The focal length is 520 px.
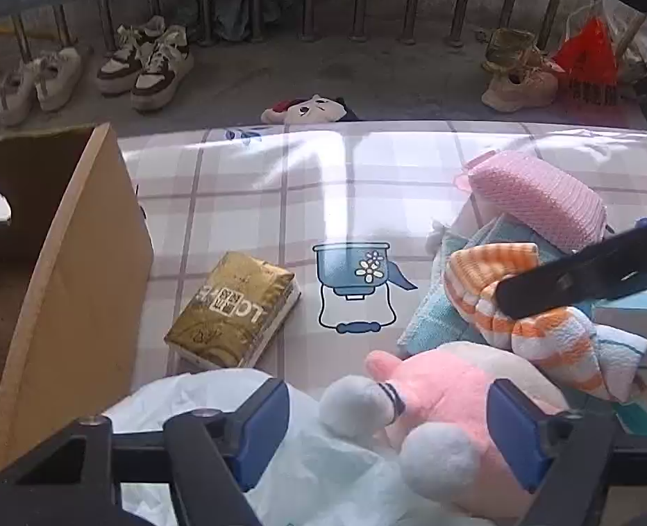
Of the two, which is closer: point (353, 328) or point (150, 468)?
point (150, 468)

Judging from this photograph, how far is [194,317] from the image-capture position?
0.301 meters

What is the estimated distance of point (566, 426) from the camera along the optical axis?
91 mm

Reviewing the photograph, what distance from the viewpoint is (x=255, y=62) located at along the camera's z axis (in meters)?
1.323

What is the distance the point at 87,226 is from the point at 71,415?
0.318 feet

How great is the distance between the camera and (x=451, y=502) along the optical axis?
0.519 ft

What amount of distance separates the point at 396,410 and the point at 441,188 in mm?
245

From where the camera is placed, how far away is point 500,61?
117.4cm

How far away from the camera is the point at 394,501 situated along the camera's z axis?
157 millimetres

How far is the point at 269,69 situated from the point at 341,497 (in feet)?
4.238

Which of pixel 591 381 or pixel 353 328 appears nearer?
pixel 591 381

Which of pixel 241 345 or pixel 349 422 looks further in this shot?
pixel 241 345

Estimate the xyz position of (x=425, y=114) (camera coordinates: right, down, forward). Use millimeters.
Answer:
(239, -357, 1188)

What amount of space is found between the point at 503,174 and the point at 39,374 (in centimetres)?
30.3

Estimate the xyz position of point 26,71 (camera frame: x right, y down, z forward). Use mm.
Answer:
(-820, -508, 1168)

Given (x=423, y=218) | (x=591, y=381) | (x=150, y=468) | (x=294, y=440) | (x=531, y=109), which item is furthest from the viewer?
(x=531, y=109)

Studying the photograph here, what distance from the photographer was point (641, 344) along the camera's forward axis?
0.624ft

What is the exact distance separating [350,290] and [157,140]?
0.238 m

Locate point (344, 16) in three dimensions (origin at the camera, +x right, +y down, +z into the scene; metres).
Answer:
(0.045, -0.705, 1.368)

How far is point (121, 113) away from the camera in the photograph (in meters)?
1.179

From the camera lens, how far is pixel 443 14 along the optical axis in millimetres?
1371

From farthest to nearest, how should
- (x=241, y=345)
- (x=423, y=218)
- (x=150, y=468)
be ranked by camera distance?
(x=423, y=218) > (x=241, y=345) > (x=150, y=468)

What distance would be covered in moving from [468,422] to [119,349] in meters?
0.204
